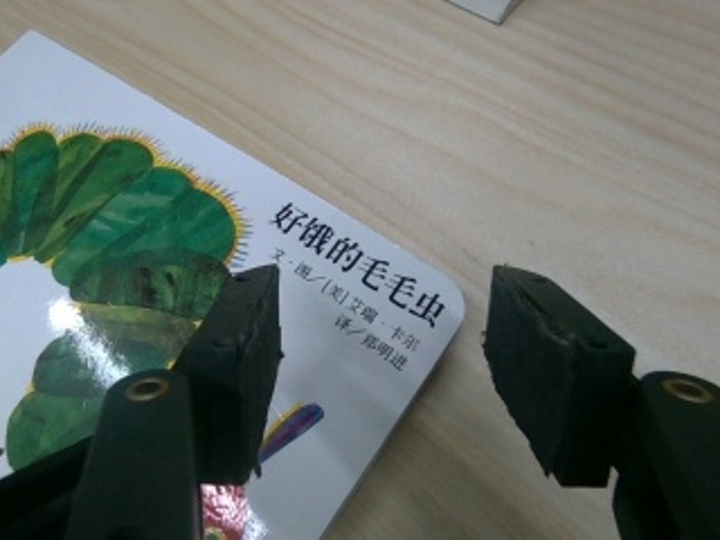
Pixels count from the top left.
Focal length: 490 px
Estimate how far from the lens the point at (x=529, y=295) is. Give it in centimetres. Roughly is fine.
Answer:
8 cm
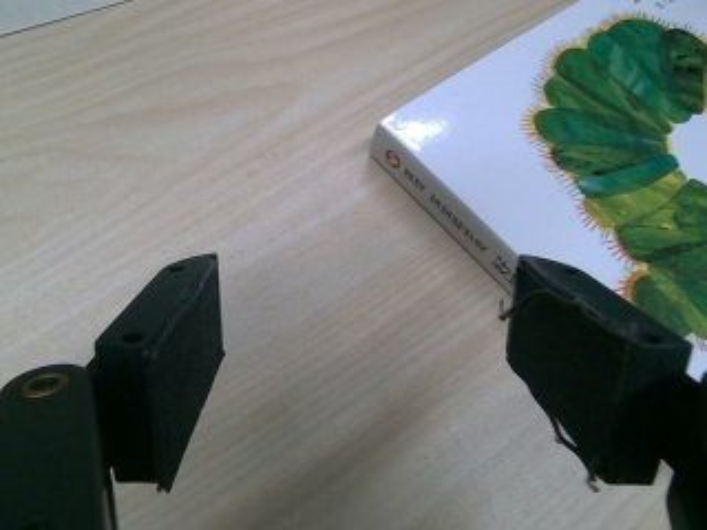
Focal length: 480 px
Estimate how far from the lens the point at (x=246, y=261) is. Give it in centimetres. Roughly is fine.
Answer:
14 cm
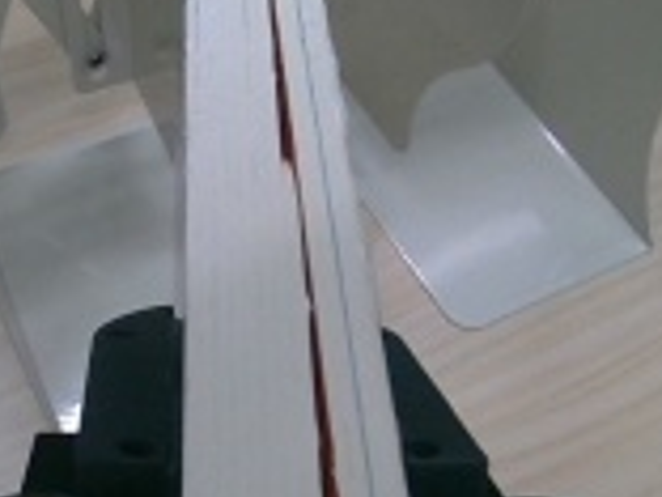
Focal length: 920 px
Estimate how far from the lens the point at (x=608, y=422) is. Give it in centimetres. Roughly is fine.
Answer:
33 cm
